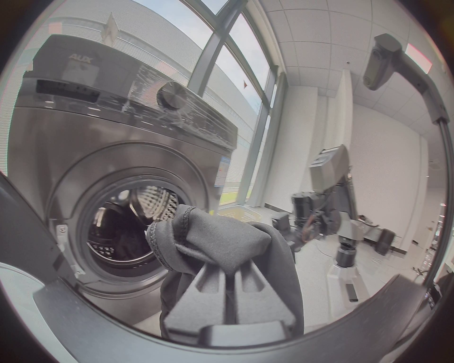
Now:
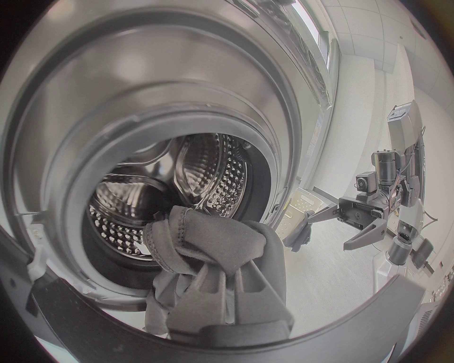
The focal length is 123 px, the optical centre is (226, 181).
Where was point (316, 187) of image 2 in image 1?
[267, 203]
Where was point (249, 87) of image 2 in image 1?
[159, 162]
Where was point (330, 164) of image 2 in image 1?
[277, 182]
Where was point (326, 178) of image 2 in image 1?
[274, 195]
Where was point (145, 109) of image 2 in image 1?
[117, 180]
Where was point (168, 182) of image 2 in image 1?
[125, 207]
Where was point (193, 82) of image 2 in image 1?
[133, 168]
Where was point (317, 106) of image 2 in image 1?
[219, 153]
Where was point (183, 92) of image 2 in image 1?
[130, 172]
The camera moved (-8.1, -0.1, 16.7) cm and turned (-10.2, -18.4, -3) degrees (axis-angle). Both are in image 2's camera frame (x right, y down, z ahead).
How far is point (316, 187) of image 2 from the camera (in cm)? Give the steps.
Same point in image 1: (267, 203)
Lens distortion: too large to triangulate
Estimated depth ≈ 189.2 cm
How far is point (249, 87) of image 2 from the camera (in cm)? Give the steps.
Same point in image 1: (159, 162)
Lens distortion: too large to triangulate
Estimated depth ≈ 9.9 cm
